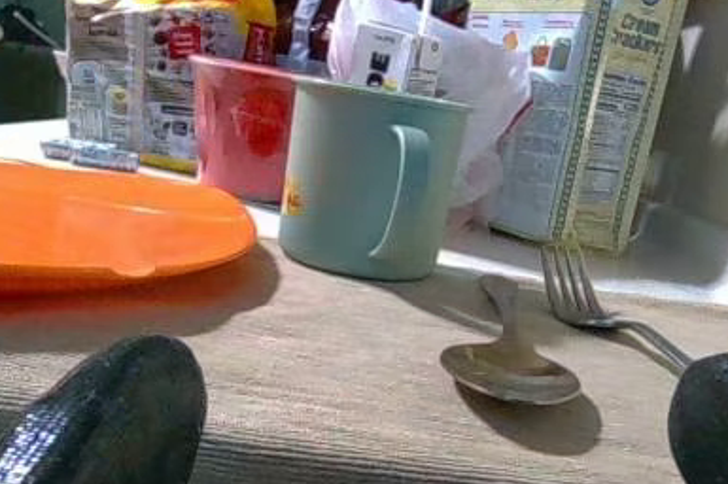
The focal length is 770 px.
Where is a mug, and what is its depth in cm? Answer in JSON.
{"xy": [371, 167], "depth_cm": 32.6}
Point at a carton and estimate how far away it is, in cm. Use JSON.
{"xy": [594, 10], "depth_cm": 46.8}
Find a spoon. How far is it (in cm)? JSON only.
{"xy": [502, 369], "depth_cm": 22.7}
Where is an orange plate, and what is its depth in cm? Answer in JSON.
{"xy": [195, 227], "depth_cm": 32.7}
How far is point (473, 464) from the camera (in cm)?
18.0
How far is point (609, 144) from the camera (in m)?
0.507
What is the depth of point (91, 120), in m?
0.594
